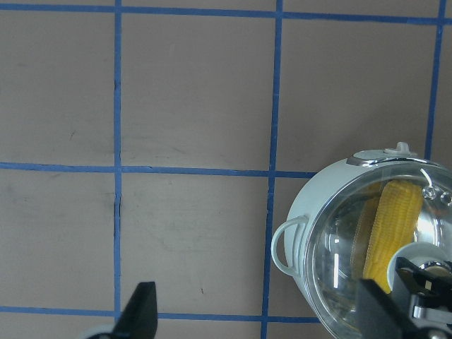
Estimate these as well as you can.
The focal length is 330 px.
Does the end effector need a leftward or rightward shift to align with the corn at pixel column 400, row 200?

right

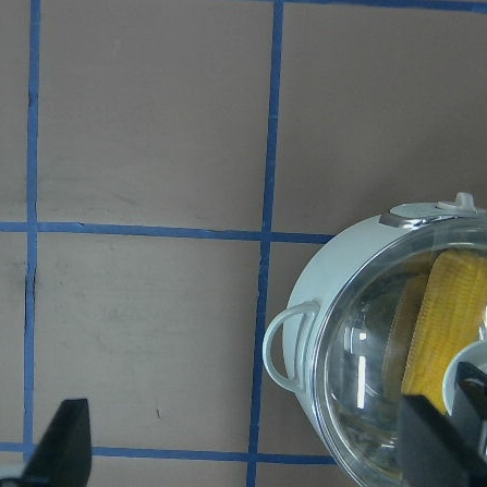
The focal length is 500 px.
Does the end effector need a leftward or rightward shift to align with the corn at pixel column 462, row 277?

right

